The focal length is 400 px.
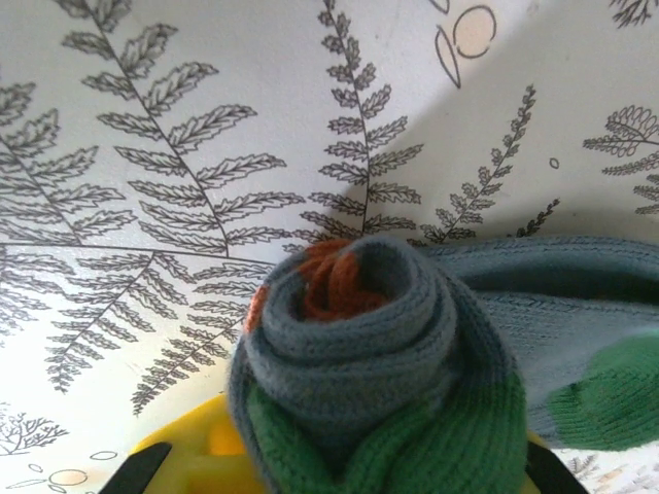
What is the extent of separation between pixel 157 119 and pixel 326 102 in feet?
0.085

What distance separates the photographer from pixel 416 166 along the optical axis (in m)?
0.074

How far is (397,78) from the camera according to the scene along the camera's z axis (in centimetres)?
6.3

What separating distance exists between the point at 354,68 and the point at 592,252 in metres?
0.065

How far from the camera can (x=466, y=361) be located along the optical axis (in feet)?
0.242

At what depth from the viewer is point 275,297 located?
0.073 metres

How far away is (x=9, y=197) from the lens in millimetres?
62

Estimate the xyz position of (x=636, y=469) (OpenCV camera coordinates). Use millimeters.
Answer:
(169, 124, 222)

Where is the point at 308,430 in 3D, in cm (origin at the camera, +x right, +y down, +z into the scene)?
(-0.4, 3.1, 6.8)

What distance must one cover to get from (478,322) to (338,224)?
0.106 feet

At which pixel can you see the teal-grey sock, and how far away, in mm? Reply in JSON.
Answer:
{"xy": [360, 340], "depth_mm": 65}

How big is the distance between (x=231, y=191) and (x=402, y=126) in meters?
0.031

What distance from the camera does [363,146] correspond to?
6.9 centimetres

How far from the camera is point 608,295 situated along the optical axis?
0.315ft

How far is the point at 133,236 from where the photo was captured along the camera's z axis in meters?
0.070
